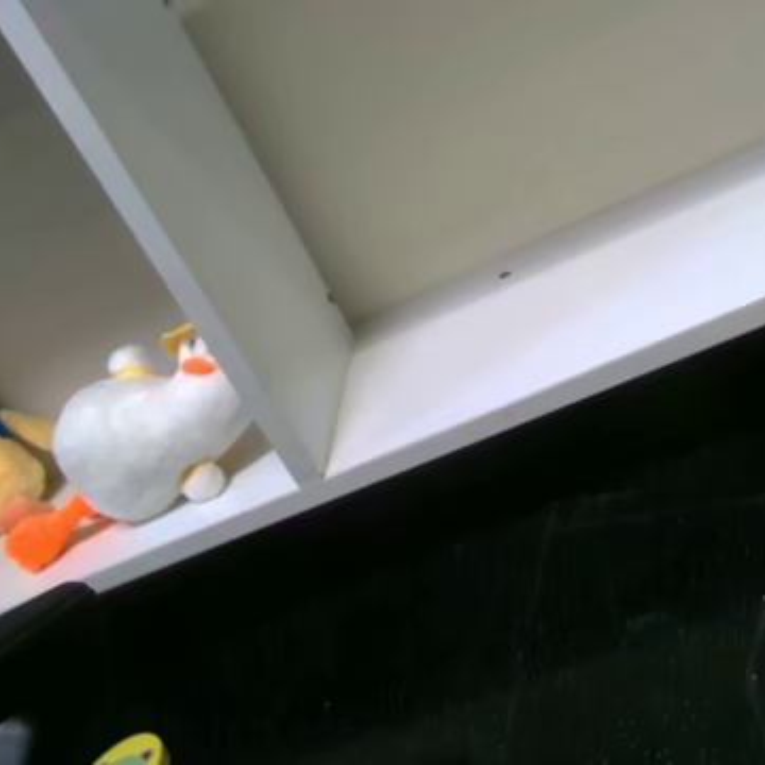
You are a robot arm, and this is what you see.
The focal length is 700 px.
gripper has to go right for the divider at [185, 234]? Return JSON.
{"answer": false}

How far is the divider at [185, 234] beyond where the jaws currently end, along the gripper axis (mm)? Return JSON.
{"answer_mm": 226}

